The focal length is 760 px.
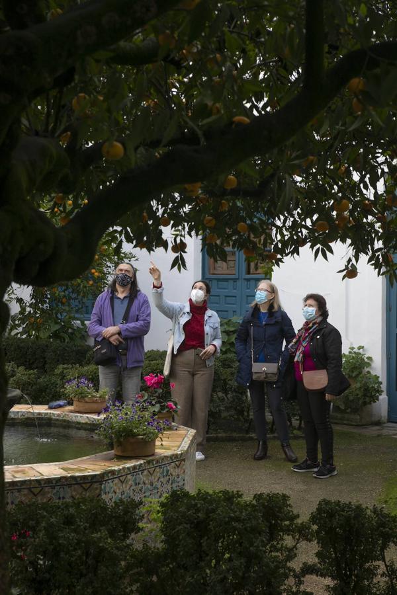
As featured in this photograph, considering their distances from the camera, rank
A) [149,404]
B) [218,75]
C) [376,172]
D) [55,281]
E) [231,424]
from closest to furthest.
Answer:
[55,281], [218,75], [376,172], [149,404], [231,424]

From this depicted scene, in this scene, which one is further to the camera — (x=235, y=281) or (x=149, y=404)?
(x=235, y=281)

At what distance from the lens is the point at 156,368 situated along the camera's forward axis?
32.8 ft

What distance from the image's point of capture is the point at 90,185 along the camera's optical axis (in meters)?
3.78

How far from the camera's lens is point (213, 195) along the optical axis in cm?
405

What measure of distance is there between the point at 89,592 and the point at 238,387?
699 cm

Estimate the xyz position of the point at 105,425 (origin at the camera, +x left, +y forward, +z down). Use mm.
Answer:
(717, 5848, 987)

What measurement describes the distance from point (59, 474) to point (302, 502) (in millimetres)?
2705

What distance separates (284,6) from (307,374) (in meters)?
5.58

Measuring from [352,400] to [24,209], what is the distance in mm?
8796

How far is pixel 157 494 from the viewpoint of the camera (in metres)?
5.59

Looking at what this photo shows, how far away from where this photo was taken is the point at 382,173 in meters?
4.29

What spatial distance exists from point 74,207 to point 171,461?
92.4 inches

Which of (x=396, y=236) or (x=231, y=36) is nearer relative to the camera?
(x=231, y=36)

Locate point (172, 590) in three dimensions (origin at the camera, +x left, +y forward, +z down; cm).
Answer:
(11, 325, 126)

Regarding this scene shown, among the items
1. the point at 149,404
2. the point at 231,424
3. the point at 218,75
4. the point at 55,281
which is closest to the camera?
the point at 55,281

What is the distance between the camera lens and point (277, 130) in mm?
2541

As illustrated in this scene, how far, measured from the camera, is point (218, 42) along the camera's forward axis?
3555mm

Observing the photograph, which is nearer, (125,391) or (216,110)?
(216,110)

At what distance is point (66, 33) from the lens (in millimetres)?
1996

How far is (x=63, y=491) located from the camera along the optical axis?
4.92 m

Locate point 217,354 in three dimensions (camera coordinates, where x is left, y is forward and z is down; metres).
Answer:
(-0.21, 8.64, 0.65)

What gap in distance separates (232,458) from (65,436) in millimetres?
2147
